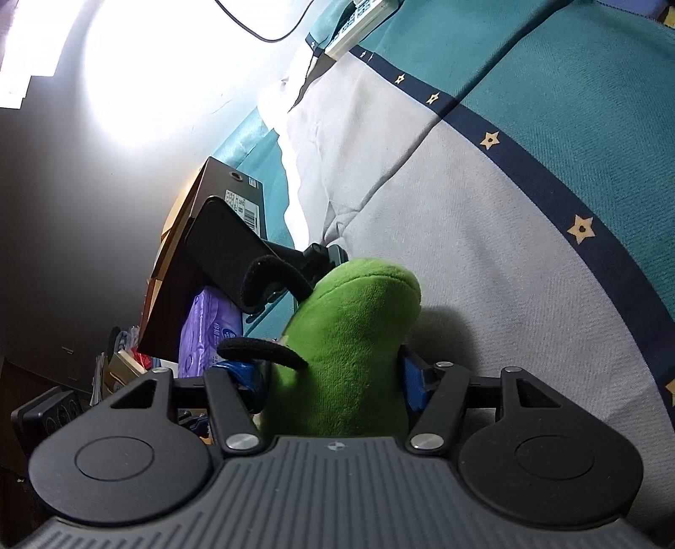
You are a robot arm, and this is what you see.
Farther one, the spot at pixel (315, 194) or the green plush toy near (349, 330)? Answer in a sentence.
=> Seen from the camera, of the spot at pixel (315, 194) and the green plush toy near (349, 330) the further one is the spot at pixel (315, 194).
Checking: how far is the spot at pixel (329, 286) from my camera right now? Answer in a sentence.
=> Measured from the camera, the spot at pixel (329, 286) is 0.129 m away.
Please compare the spot at pixel (244, 17) and the spot at pixel (75, 323) and say which is nearer to the camera. Answer in a sentence.
=> The nearer to the camera, of the spot at pixel (244, 17) and the spot at pixel (75, 323), is the spot at pixel (244, 17).
How much distance separates the camera from the spot at pixel (83, 170)? Answer in a sentence.
=> In camera coordinates, the spot at pixel (83, 170) has a depth of 0.643 m.
What's the distance between the spot at pixel (329, 286) and the green plush toy near (349, 330)? Answer in a sentence.
=> The distance from the spot at pixel (329, 286) to the green plush toy near (349, 330) is 0.022 m.
